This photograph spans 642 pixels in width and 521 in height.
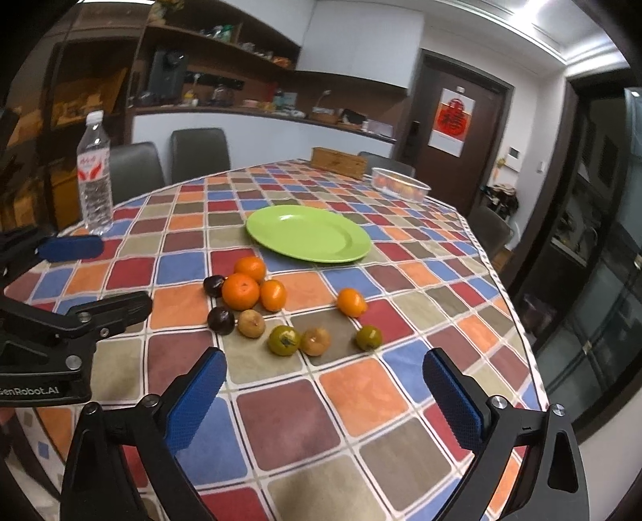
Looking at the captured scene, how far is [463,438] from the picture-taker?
64 millimetres

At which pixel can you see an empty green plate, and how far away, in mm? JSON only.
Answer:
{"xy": [308, 233], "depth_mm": 444}

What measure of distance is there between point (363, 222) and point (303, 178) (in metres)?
0.389

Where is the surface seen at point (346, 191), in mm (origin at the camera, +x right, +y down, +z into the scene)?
(75, -287, 803)

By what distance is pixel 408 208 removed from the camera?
825 mm

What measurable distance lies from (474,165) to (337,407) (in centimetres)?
263.1

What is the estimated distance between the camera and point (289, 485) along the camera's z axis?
0.407 ft

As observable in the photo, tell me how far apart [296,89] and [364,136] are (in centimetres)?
93.9

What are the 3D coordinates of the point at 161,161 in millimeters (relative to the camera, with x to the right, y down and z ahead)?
(-770, -541, 891)

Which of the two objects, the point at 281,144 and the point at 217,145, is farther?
the point at 281,144

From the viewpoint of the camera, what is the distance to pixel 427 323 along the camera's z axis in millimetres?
308

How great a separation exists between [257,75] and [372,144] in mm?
1252

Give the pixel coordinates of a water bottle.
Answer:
[94, 174]

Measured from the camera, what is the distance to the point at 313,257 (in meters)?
0.348

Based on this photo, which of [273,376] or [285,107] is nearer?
[273,376]

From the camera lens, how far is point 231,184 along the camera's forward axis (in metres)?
0.626

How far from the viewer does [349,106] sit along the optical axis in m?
1.933

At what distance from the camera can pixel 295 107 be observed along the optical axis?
81.63 inches

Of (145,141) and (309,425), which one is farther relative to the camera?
(145,141)
